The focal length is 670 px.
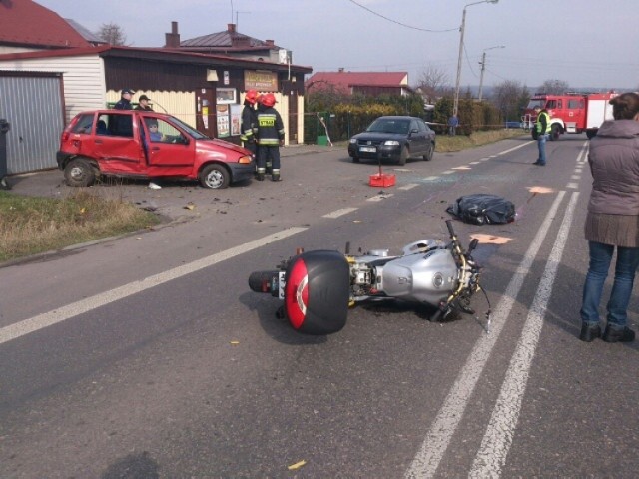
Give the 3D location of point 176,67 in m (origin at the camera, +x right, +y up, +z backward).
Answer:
(-4.50, 5.41, -21.12)

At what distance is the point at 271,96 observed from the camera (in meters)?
15.6

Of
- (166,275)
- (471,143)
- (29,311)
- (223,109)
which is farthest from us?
(471,143)

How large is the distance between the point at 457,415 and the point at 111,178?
12241mm

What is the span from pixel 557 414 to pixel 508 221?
273 inches

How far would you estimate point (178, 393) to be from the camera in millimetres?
4254

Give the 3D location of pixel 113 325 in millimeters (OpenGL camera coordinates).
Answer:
(-1698, -711, -5535)

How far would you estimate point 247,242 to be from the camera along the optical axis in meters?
8.85

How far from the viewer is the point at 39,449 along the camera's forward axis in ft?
11.7

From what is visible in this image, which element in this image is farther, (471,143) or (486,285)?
(471,143)

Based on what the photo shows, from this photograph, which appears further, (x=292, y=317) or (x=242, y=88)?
(x=242, y=88)

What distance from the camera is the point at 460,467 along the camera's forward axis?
3402 mm

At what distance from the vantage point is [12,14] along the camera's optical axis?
3070 centimetres

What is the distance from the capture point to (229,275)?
7.12 m

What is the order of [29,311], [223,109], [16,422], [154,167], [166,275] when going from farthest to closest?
[223,109]
[154,167]
[166,275]
[29,311]
[16,422]

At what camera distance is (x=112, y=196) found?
38.8 feet

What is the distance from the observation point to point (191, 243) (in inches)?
349

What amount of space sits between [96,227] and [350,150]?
12.7m

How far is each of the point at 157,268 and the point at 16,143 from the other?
9917 mm

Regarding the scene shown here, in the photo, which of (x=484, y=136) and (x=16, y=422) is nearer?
(x=16, y=422)

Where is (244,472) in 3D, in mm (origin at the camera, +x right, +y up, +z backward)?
(-376, -1162, -3350)

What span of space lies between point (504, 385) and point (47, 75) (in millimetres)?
15068

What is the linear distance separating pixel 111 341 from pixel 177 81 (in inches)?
684
